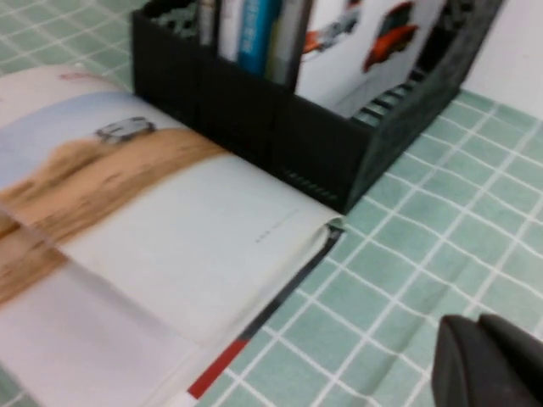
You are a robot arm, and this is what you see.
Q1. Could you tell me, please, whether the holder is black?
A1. Yes, it is black.

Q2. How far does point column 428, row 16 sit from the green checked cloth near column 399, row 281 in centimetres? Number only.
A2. 27.2

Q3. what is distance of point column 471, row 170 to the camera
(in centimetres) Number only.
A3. 48.1

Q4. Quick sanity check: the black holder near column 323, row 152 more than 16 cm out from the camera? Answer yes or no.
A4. Yes

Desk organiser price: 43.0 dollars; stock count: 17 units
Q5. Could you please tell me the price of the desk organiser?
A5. The desk organiser costs 43.0 dollars.

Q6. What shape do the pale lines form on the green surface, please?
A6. Squares in a grid

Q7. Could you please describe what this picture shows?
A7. An open book or magazine lies beside a black holder containing several thin upright items, on a pale green surface with a white grid pattern.

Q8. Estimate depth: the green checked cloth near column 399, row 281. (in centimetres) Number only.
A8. 38.7

